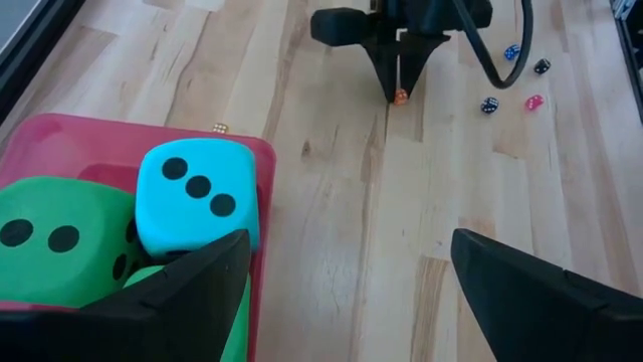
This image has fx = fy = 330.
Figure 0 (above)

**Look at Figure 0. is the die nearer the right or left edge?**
Left.

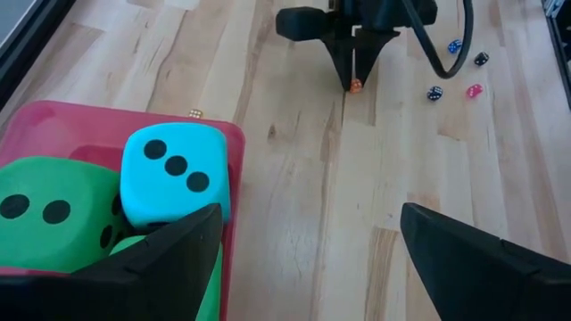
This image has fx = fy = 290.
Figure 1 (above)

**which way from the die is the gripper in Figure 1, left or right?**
Right.

